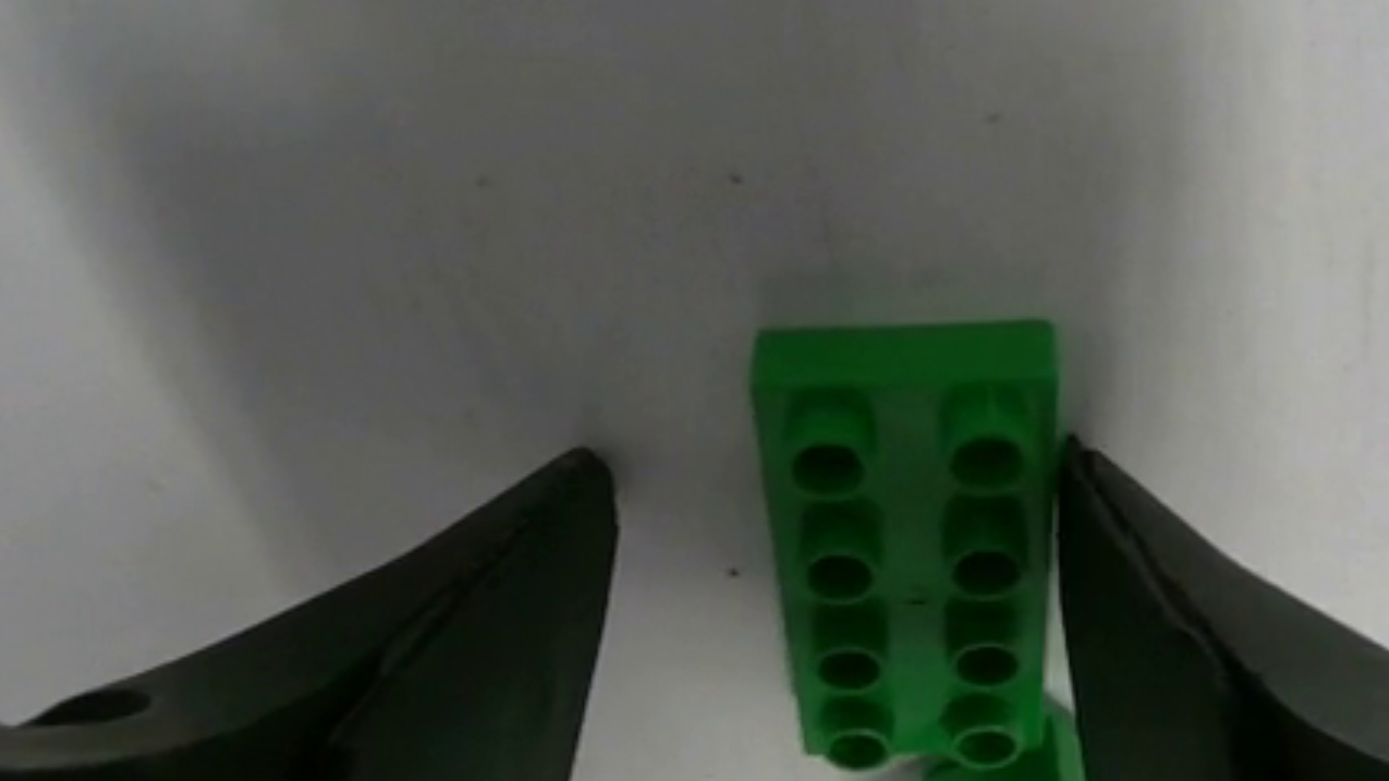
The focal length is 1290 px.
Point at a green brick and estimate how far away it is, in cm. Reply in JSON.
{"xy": [903, 439], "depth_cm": 13.5}
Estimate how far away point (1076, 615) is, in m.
0.132
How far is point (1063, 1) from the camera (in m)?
0.114
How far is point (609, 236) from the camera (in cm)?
12.9
